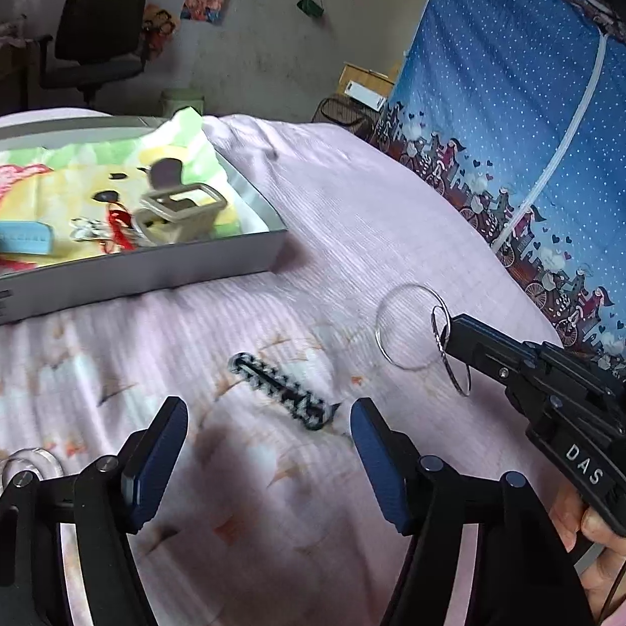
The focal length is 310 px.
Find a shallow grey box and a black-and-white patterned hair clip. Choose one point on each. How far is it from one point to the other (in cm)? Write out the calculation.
Shallow grey box: at (83, 279), depth ≈ 13.0 cm
Black-and-white patterned hair clip: at (281, 392), depth ≈ 15.0 cm
Offset across the image ≈ 11.1 cm
Depth offset = 15.0 − 13.0 = 2.0 cm
Straight-line distance = √(offset across the image² + depth offset²) = √(11.1² + 2.0²) = 11.3 cm
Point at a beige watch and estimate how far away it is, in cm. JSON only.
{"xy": [179, 213], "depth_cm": 17.0}
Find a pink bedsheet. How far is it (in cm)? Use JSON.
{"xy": [375, 213], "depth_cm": 34.6}
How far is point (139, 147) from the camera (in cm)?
27.6
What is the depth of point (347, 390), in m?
0.161
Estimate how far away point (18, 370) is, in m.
0.108
